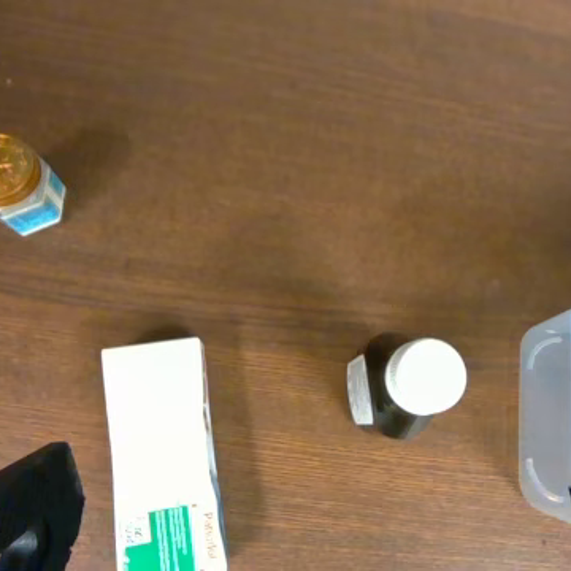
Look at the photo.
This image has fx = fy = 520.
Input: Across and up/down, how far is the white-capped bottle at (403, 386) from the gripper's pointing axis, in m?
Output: Right 0.028 metres, down 0.053 metres
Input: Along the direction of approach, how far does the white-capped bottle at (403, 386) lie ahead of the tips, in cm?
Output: 9.6 centimetres
